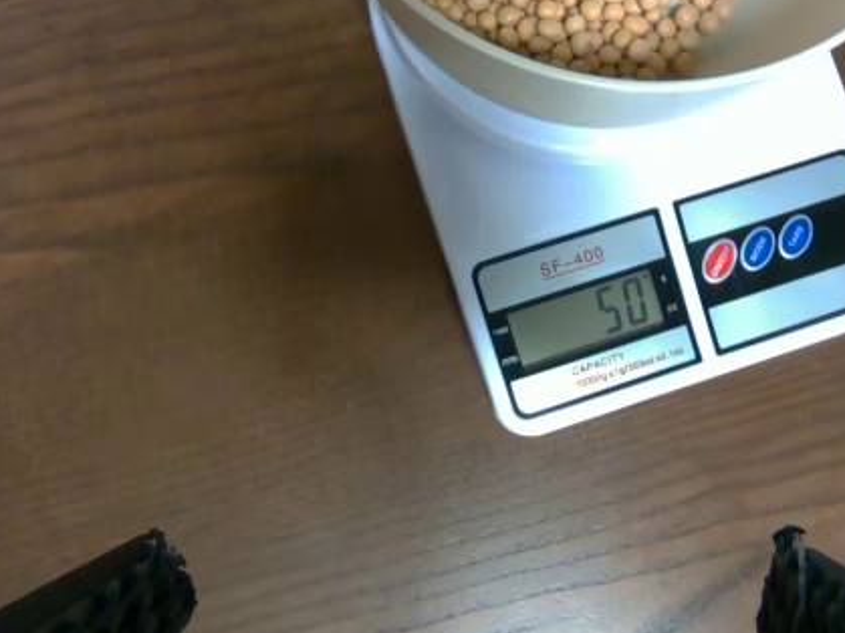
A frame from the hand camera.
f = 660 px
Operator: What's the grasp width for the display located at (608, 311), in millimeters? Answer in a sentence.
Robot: The display located at (608, 311) is roughly 20 millimeters across.
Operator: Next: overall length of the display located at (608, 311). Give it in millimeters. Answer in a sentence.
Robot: Physically, the display located at (608, 311) is about 51 millimeters in length.
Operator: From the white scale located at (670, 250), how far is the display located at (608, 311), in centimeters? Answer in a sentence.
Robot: The display located at (608, 311) lies at a distance from the white scale located at (670, 250) of about 3.0 centimeters.
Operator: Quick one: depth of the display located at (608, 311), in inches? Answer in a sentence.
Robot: The display located at (608, 311) is at a depth of 8.8 inches.
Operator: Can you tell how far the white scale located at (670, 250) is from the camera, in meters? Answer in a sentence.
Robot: Seen from the camera, the white scale located at (670, 250) lies at a depth of 0.224 meters.
